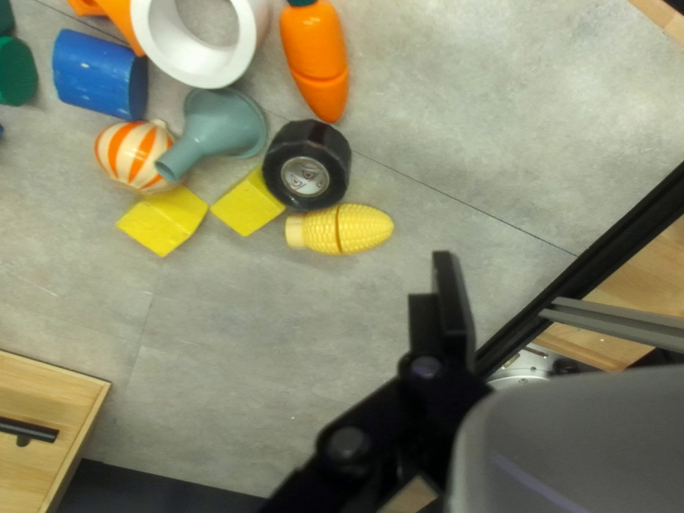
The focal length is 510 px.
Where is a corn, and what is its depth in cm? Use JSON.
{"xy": [340, 228], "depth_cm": 36.2}
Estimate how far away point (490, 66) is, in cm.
31.2
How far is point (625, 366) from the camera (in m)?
0.504
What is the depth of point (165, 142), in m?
0.324
